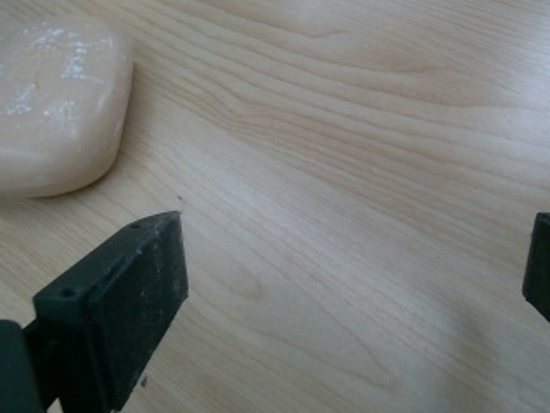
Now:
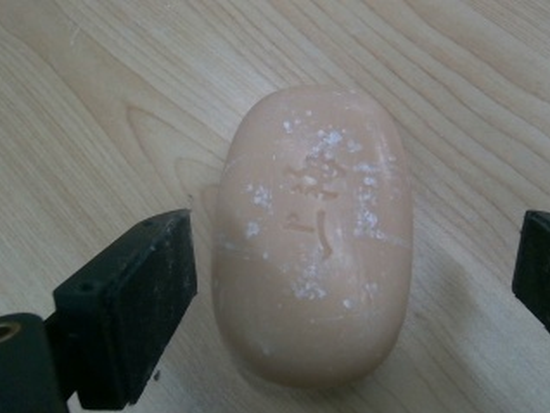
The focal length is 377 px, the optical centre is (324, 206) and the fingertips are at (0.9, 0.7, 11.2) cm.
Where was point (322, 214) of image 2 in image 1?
[39, 70]
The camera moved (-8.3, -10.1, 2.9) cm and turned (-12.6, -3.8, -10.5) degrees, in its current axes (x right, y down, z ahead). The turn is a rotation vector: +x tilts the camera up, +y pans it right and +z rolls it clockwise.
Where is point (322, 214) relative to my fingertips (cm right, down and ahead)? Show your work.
Same point in image 1: (39, 70)
Lens distortion: small
Without the rotation = (39, 70) rotated by (12.6, 3.8, 10.5) degrees = (83, -78)
Disparity in y = -78 − 214 = -292 px
Pixels from centre = -78 − 206 = -284 px
Depth = (focal length × move down − pixels from centre × move ahead) ÷ disparity = (377 × (-10.1) − (-284) × 2.9) ÷ (-292) = (-3807.7 − (-823.6)) ÷ (-292) = -2984.1 ÷ (-292) = 10.2 cm
Right of the camera = (x − centre x) × depth ÷ focal length = (322 − 324) × 10.2 ÷ 377 = -0.1 cm
Down from the camera = (y − centre y) × depth ÷ focal length = (214 − 206) × 10.2 ÷ 377 = 0.2 cm
Offset = (right, down, depth) − fingertips = (-0.1, 0.2, 10.2) − (0.9, 0.7, 11.2) = (-1.0, -0.5, -1.0) cm
Is that point where the fingertips would close? yes
